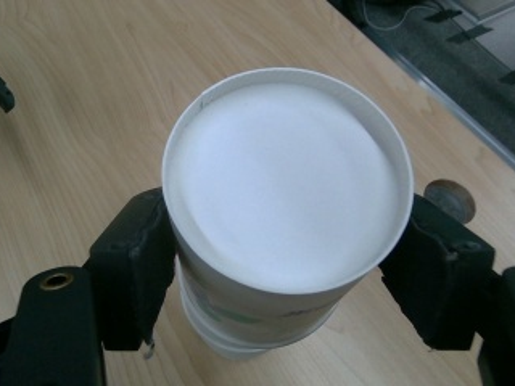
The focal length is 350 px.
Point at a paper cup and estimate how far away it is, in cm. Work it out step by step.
Pixel: (287, 171)
Endpoints: (174, 226), (412, 186)
Size in pixels = √((412 - 174)² + (226 - 186)²) = 241 px
Actual size ≈ 5.3 cm
Depth = focal length × actual size / size in pixels = 350 × 5.3 / 241 = 7.7 cm
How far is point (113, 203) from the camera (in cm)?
32.2
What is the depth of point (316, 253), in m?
0.077
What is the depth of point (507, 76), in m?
1.269
